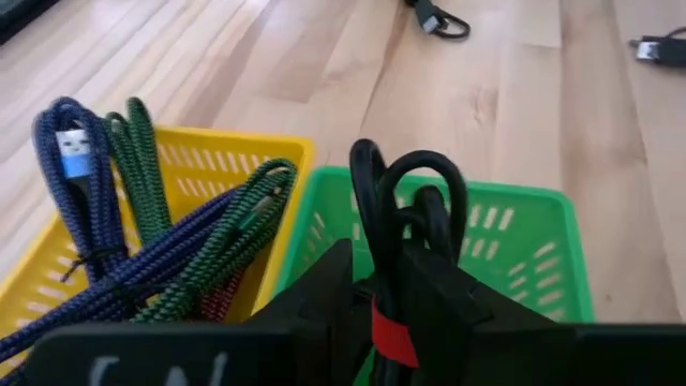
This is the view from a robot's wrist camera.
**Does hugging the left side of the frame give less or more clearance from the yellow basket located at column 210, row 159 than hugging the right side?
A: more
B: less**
B

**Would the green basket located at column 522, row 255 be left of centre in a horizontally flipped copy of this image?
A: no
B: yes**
B

